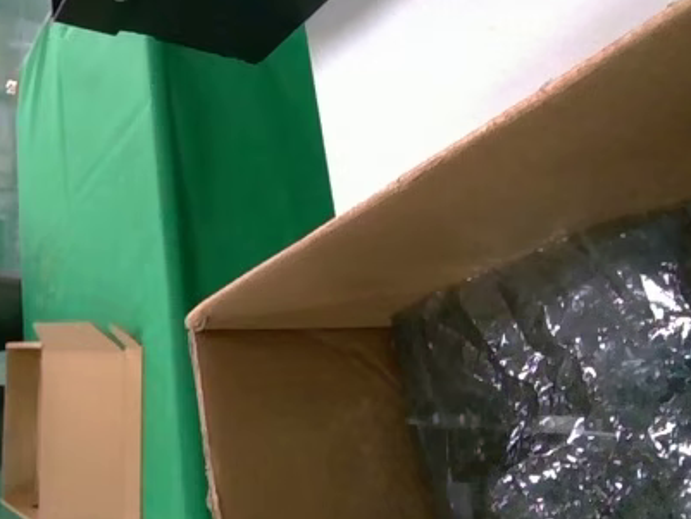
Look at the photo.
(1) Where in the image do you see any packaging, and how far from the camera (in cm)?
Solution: (631, 385), 24.0 cm
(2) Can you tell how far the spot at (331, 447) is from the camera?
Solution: 30.6 cm
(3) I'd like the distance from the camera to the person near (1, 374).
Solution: I can't find the person in this picture.
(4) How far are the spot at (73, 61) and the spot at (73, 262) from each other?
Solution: 31.4 cm
